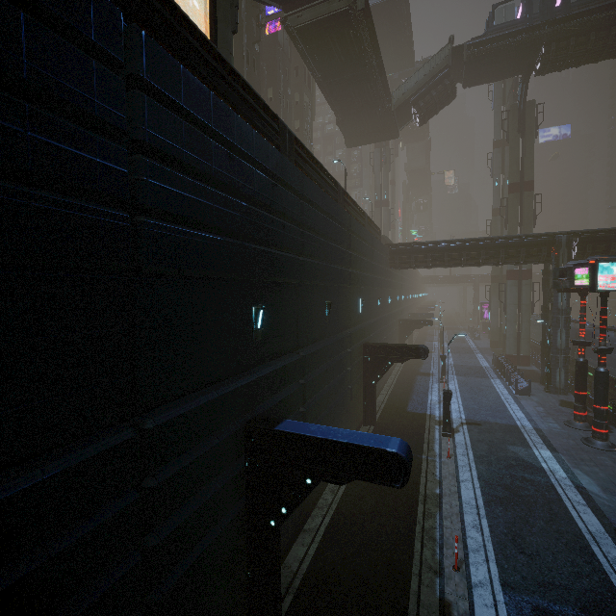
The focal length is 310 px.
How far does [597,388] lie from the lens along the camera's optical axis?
51.3 ft

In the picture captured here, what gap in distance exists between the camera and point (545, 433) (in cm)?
1711

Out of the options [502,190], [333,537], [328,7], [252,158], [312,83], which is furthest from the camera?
[502,190]

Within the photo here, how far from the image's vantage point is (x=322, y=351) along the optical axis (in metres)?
11.9

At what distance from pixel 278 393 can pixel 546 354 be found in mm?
26668

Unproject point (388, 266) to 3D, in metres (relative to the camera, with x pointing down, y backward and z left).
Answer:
(-3.73, -27.44, -7.16)

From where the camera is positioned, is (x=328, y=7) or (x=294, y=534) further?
(x=328, y=7)

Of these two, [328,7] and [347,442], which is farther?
[328,7]

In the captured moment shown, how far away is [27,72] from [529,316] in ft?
128

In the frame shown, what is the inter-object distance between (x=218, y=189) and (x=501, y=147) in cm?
4840

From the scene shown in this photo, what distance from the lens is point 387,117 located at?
3219cm

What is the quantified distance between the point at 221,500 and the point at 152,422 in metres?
2.72

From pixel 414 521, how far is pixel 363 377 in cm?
825

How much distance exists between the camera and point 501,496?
11.9m

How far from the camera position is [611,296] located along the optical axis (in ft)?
223

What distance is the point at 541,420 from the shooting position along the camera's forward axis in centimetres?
1891

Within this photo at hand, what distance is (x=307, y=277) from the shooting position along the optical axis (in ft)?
34.3

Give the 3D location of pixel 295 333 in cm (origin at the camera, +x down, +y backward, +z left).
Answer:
(84, -1014, 40)

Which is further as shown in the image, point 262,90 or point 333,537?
point 262,90

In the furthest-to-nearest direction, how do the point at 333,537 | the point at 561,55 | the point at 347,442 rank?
the point at 561,55 → the point at 333,537 → the point at 347,442

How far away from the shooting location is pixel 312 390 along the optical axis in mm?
10938

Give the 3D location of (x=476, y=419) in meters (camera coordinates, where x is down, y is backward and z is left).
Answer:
(6.91, -19.16, -10.51)

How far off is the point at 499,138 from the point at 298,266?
45.9m
